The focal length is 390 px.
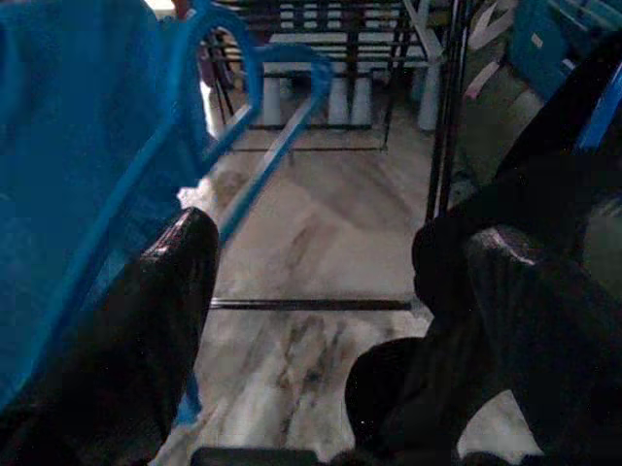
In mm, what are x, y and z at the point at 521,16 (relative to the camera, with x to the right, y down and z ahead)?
(418, -422, 773)

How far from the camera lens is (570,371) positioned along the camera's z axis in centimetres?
6.7

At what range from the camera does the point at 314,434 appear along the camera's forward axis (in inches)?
29.40

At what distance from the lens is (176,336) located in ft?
0.248

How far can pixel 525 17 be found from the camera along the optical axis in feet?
2.494

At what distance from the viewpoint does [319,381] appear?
814mm

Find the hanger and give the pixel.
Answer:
(244, 127)

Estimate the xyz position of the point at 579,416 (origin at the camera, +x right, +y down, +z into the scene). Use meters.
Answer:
(0.045, 0.031, 0.065)

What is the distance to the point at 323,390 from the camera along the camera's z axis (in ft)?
2.630

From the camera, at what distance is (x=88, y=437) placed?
2.32 inches

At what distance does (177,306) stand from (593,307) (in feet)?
0.243

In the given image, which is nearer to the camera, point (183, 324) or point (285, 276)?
point (183, 324)

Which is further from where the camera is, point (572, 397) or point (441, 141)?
point (441, 141)

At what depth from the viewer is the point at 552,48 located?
27.12 inches

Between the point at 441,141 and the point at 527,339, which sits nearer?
the point at 527,339

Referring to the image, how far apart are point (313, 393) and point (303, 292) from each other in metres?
0.243

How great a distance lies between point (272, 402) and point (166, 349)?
78.9 centimetres

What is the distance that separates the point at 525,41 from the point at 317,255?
0.655 meters
